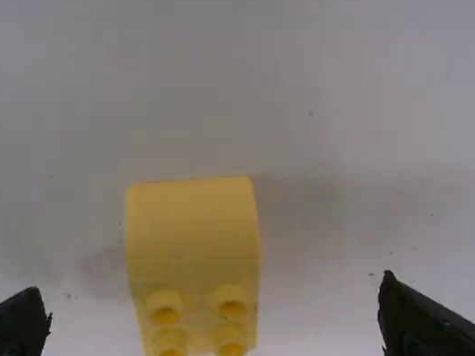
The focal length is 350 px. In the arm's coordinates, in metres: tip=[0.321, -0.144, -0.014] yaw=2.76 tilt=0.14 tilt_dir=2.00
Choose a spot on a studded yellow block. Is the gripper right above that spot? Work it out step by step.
Studded yellow block: at (194, 258)
Going straight down, the gripper lands at: (212, 303)
Error right in the picture: about -0.004 m
Error up in the picture: about 0.022 m
Picture right, in the arm's axes = (cos(yaw), sin(yaw)) = (cos(2.76), sin(2.76)) = (-0.928, 0.372)
Picture up, in the arm's axes = (-sin(yaw), cos(yaw)) = (-0.372, -0.928)
Move = error right * picture right + error up * picture up = -0.004 * (-0.928, 0.372) + 0.022 * (-0.372, -0.928) = (-0.004, -0.022) m
Target = tip + move = (0.321, -0.144) + (-0.004, -0.022) = (0.317, -0.166) m
Distance to move = sqrt((-0.004)^2 + (-0.022)^2) = 0.022 m
Lined up (within 0.02 m)? 0.022 >= 0.02, so no
